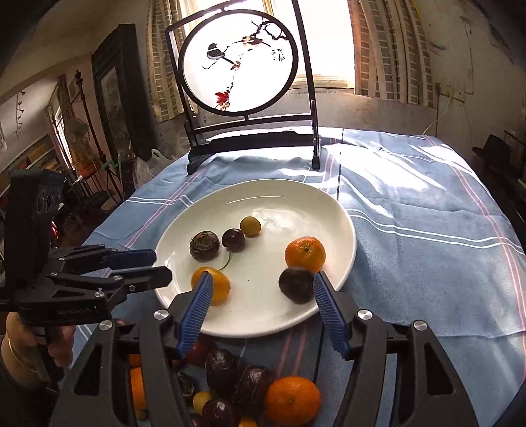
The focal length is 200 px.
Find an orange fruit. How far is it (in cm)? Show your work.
Position in the image: (305, 252)
Opposite edges: (286, 248), (325, 257)
Size in pixels = √((325 - 286)² + (257 - 248)²) = 40 px
Real size ≈ 4.3 cm
Depth = focal length · real size / size in pixels = 200 · 4.3 / 40 = 21.5 cm
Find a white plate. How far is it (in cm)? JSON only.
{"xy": [291, 209], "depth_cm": 30.2}
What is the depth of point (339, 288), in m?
0.165
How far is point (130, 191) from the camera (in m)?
1.603
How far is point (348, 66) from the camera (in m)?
0.774
